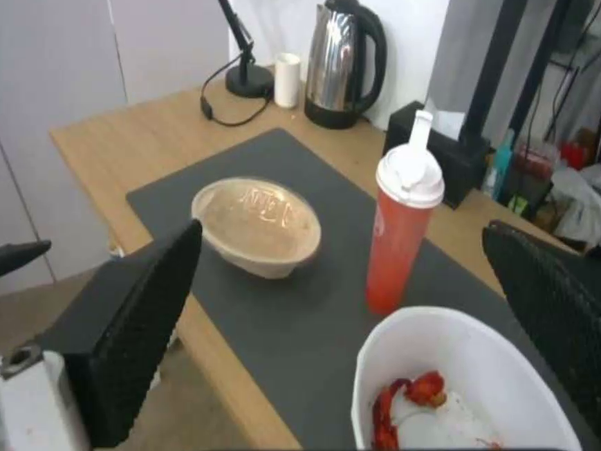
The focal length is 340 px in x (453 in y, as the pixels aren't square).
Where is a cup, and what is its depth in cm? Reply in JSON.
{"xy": [286, 70], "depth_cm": 88.7}
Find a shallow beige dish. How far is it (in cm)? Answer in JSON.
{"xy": [259, 224], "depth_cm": 58.7}
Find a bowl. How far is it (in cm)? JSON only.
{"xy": [420, 339], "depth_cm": 43.0}
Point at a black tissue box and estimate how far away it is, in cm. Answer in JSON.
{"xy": [462, 158], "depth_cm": 69.7}
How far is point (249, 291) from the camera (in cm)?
53.0
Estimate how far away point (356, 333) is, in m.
0.505
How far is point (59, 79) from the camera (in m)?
1.152
